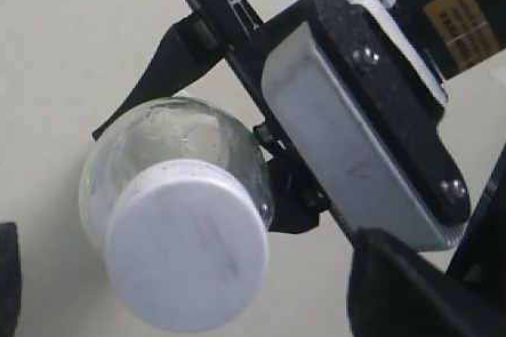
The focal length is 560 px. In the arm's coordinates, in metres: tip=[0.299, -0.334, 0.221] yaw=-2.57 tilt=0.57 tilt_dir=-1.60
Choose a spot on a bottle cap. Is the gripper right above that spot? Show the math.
Bottle cap: pixel (186, 258)
Where the gripper would land: (192, 266)
Error right in the image ≈ 0.000 m
Error up in the image ≈ 0.001 m
Image right, in the arm's axes = (cos(yaw), sin(yaw)) = (cos(-2.57), sin(-2.57)) = (-0.841, -0.541)
Image up, in the arm's axes = (-sin(yaw), cos(yaw)) = (0.541, -0.841)
Move = error right · image right + error up · image up = 0.000 · (-0.841, -0.541) + 0.001 · (0.541, -0.841) = (0.001, -0.001) m
Target = tip + move = (0.299, -0.334) + (0.001, -0.001) = (0.300, -0.335) m
Length of the move = √(0.001² + (-0.001)²) = 0.001 m
Lined up (within 0.02 m)? 0.001 < 0.02, so yes
